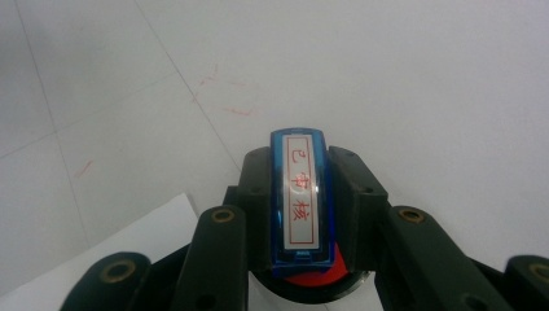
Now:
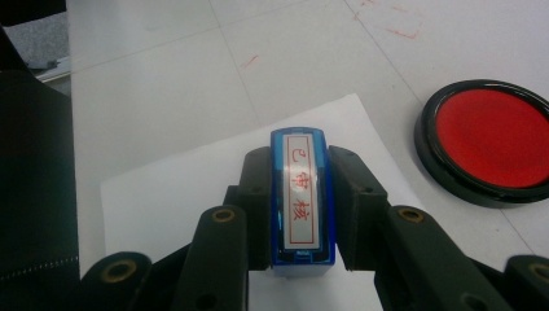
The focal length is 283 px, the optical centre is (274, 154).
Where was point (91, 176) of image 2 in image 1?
out of view
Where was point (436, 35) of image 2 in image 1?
[272, 108]
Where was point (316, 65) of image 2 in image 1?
[150, 163]
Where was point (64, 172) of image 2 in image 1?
out of view
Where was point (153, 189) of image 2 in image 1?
out of view
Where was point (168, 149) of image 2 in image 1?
out of view
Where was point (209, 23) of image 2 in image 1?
[44, 130]
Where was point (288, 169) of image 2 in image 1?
moved
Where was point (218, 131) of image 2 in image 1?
[42, 262]
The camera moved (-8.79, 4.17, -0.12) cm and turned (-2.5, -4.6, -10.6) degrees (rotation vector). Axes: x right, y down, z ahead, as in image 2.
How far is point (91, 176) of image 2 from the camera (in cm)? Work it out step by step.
In image 1: out of view, so can't triangulate
Depth by eye ~ 15.6 cm
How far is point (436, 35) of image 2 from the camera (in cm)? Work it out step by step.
In image 1: (272, 108)
Lens distortion: small
Without the rotation = (272, 108) rotated by (2.5, 4.6, 10.6) degrees = (304, 98)
Disparity in x = 304 - 436 = -132 px
Pixels from centre = 304 - 274 = 30 px
Depth = (focal length * move right - pixels from centre * move ahead) / disparity = (283 * (-8.79) - 30 * (-0.12)) / (-132) = (-2487.57 - (-3.6)) / (-132) = -2483.97 / (-132) = 18.8 cm
